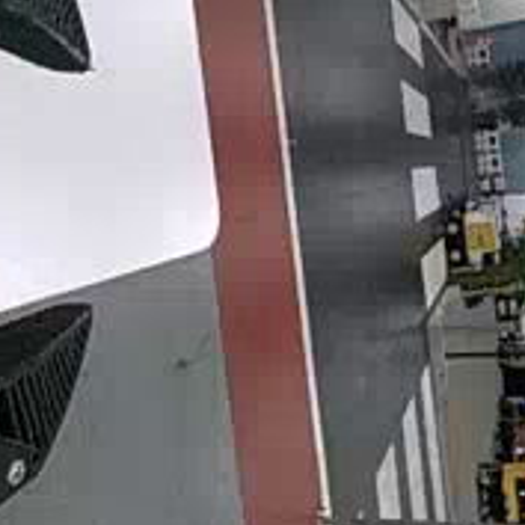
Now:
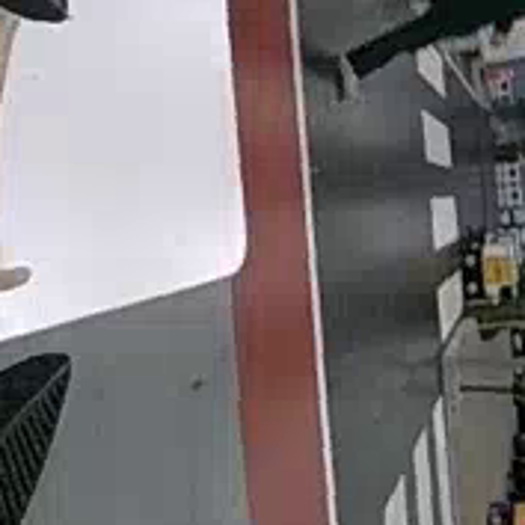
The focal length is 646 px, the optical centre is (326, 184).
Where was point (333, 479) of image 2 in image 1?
[324, 449]
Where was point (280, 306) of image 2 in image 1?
[264, 283]
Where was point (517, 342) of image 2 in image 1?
[501, 308]
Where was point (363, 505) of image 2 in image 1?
[354, 473]
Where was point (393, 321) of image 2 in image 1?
[376, 292]
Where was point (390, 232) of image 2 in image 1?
[370, 205]
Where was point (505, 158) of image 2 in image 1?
[485, 126]
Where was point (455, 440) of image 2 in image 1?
[443, 405]
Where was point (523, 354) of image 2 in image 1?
[507, 319]
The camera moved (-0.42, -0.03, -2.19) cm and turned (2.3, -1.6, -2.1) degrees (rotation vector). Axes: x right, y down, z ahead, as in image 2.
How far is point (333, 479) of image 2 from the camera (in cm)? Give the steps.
Match in image 1: (324, 449)
Lens distortion: small
Without the rotation = (324, 449) rotated by (-2.3, 1.6, 2.1) degrees = (332, 480)
Parallax in x = 332 - 333 = -1 px, too small to triangulate
Depth by eye ≈ 317.3 cm
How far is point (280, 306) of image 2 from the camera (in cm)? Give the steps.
Match in image 1: (264, 283)
Lens distortion: small
Without the rotation = (264, 283) rotated by (-2.3, 1.6, 2.1) degrees = (278, 307)
Parallax in x = 278 - 280 = -2 px, too small to triangulate
Depth by eye ≈ 276.2 cm
